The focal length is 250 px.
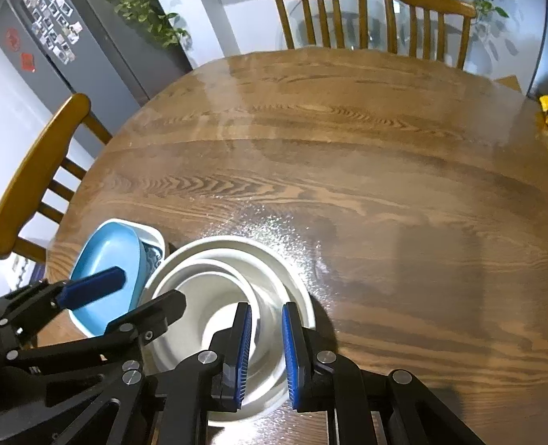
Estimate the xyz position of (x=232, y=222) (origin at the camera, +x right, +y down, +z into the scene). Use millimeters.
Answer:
(-44, 0, 262)

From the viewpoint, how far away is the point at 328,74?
0.379 m

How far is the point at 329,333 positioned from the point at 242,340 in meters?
0.125

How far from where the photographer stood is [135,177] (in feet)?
1.140

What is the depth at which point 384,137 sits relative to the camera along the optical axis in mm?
281

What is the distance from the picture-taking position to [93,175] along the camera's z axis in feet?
1.302

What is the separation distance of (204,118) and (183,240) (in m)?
0.225

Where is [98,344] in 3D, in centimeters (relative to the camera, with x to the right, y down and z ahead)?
(-7.1, 4.8, 7.3)

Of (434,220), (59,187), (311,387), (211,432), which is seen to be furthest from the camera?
(59,187)

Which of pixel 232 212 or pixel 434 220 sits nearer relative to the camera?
pixel 434 220

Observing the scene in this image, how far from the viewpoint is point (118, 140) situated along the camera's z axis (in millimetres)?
434

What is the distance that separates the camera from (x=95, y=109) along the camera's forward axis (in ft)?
3.326

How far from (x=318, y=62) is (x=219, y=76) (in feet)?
0.674

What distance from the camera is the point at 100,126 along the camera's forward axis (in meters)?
0.498

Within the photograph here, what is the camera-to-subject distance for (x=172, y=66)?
1.106 meters

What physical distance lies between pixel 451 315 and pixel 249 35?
4.946ft

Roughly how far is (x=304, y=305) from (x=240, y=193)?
0.164 m

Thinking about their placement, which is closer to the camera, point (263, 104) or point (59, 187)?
point (263, 104)

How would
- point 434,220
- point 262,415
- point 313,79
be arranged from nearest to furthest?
point 262,415 < point 434,220 < point 313,79

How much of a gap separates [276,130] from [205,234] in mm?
168

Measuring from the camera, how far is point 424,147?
0.262 m

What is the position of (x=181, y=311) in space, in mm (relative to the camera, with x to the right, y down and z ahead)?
(-54, 51, 131)

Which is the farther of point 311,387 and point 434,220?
point 434,220
